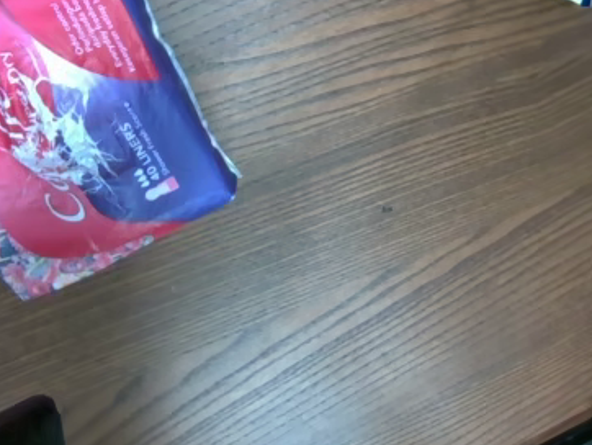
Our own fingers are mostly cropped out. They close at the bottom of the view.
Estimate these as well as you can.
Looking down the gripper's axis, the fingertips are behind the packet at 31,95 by 6.4 inches.
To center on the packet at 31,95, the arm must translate left.
